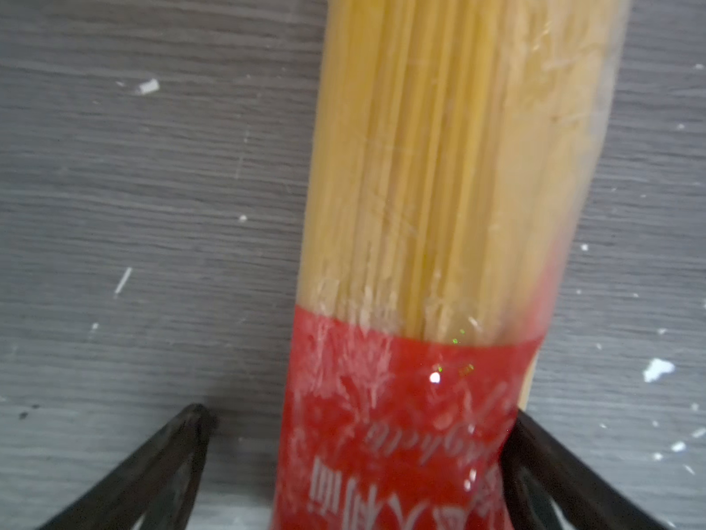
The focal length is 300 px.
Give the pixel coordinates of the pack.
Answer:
[440, 230]

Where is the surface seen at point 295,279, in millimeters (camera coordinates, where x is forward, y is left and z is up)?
(88, 17, -4)

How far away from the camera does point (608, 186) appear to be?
3.68 inches

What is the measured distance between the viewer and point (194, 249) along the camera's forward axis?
8.5cm

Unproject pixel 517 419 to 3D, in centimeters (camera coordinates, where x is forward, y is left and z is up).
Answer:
(7.9, -4.2, -3.7)

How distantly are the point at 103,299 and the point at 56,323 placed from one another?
15mm

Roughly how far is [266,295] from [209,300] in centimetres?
1.7

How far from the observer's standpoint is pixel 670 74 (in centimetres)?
9.2

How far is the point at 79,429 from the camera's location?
3.43 inches

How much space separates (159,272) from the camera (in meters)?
0.085

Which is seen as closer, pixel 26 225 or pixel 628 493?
pixel 26 225

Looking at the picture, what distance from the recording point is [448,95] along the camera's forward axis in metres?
0.061

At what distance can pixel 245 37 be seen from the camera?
81 millimetres

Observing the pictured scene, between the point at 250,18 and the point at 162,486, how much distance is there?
0.113m

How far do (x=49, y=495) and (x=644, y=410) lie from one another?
0.189m

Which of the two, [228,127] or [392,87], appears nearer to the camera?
[392,87]

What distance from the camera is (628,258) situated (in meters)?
0.096

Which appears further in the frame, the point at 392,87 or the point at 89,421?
the point at 89,421
